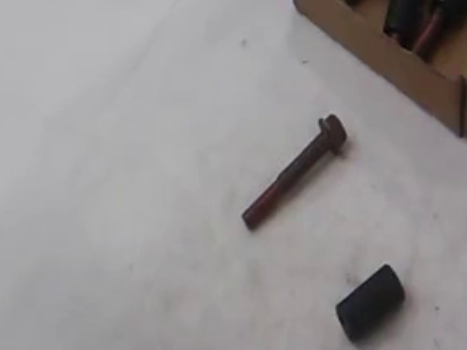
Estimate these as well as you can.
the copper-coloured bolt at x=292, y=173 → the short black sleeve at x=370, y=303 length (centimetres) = 8.6
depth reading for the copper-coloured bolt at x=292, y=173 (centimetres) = 42.6
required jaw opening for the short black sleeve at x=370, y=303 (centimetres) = 1.9
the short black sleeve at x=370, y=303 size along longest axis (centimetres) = 3.4
